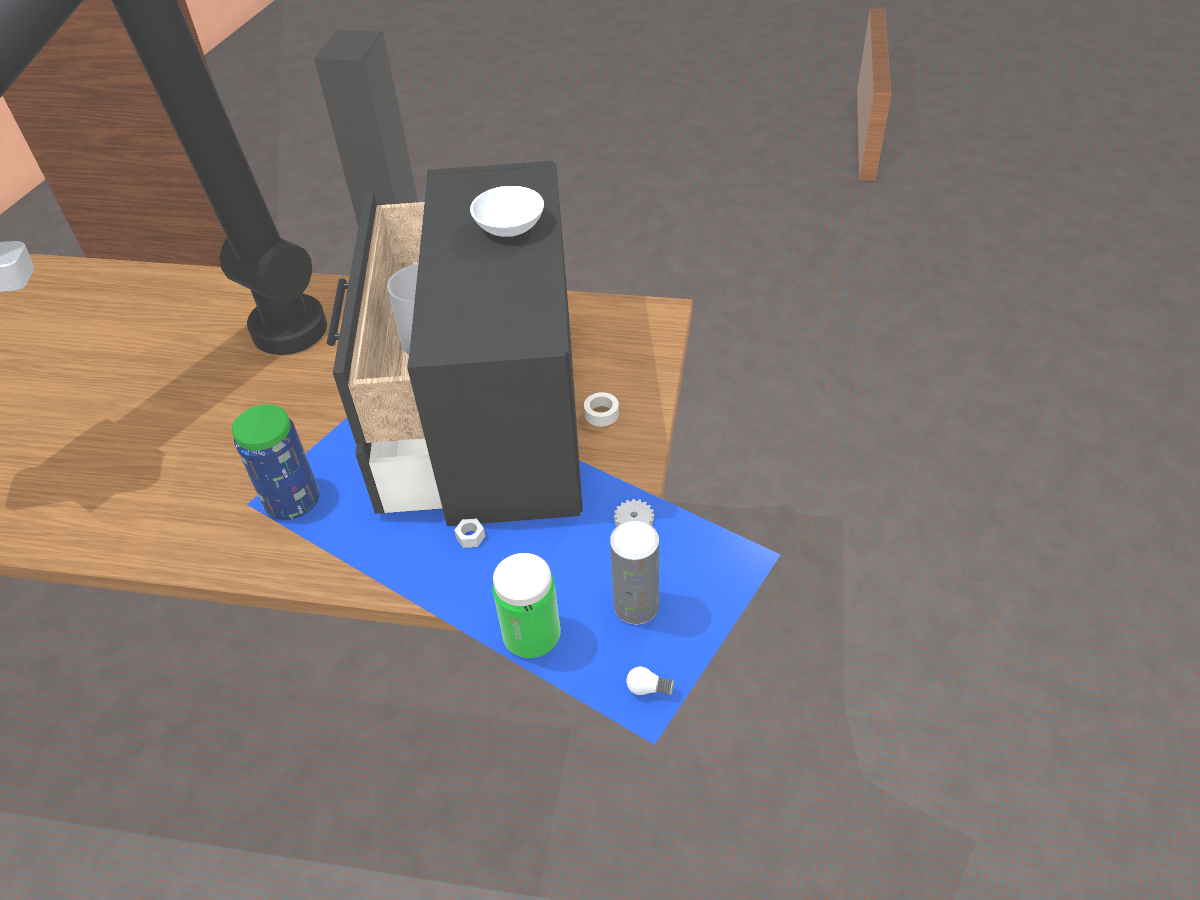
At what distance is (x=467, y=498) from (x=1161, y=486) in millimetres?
1794

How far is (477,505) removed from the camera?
123.4cm

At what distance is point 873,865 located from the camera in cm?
171.7

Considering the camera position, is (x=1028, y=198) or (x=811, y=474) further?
(x=1028, y=198)

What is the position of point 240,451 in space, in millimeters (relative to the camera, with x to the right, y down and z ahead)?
(-434, 2, 1188)

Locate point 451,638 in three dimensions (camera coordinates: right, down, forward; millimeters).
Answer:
(-312, 396, 2070)

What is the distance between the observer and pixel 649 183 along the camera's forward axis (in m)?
3.225

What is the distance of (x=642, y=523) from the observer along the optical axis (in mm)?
1078

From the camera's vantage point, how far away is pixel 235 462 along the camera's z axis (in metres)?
1.354

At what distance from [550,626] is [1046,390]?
1.871 metres

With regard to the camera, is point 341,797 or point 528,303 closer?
point 528,303

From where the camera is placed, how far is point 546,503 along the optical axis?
124.0 centimetres

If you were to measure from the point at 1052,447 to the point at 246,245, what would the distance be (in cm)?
188.4

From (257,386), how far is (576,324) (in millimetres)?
486

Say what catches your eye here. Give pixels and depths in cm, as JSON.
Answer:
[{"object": "nut", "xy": [466, 528], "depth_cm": 124.7}]

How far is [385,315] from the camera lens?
4.280 feet

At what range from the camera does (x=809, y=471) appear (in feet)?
7.690
